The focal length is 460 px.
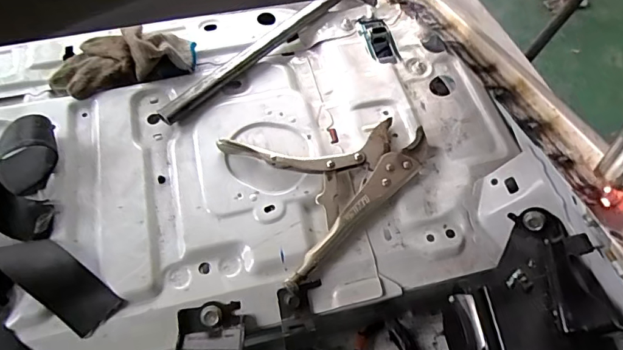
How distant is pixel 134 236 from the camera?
457 millimetres

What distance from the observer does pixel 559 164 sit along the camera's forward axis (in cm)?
32.7

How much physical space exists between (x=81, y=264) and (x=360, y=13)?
1.440 feet

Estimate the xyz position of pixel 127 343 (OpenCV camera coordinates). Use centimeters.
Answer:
(-17.0, 15.6, 42.1)

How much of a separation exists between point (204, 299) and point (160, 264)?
2.26 inches

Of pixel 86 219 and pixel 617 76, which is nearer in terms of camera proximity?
pixel 86 219

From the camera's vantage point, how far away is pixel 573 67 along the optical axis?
6.594 ft

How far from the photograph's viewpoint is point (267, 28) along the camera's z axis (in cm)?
59.6

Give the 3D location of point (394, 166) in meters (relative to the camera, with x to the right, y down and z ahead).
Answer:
(0.086, -0.008, 0.469)

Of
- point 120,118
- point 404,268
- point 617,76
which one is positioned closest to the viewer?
point 404,268

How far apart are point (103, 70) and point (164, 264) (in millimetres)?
256

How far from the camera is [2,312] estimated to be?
1.420 ft

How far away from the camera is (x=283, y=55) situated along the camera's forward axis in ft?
1.877

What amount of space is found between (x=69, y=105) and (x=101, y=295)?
24.3 centimetres

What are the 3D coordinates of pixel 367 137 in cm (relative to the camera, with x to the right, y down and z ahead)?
(6.2, -4.2, 49.9)

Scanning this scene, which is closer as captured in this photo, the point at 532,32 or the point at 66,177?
the point at 66,177

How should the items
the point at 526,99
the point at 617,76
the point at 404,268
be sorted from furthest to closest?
the point at 617,76 > the point at 404,268 > the point at 526,99

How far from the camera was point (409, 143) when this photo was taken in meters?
0.498

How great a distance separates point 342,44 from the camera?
0.571m

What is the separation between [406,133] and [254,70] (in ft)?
0.649

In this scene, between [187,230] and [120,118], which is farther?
[120,118]

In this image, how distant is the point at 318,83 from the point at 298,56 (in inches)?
1.99

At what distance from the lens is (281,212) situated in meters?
0.459
